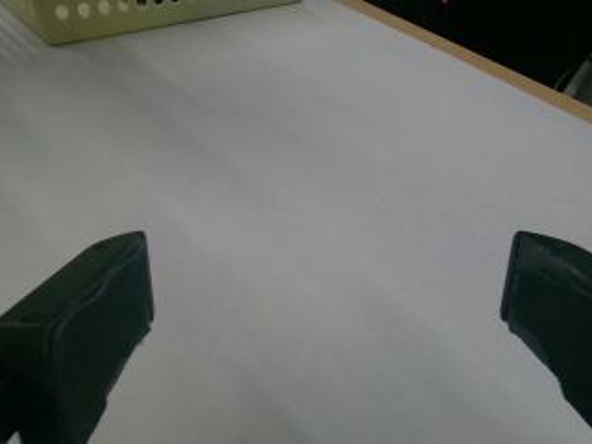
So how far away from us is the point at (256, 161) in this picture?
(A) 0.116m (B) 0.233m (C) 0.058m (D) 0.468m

B

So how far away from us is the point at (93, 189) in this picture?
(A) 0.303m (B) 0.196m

B

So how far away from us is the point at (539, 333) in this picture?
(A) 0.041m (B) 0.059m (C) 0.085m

C

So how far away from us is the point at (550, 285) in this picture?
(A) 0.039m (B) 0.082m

B

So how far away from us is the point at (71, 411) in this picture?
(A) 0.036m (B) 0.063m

B

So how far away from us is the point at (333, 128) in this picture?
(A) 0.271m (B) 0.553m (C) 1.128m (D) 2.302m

A

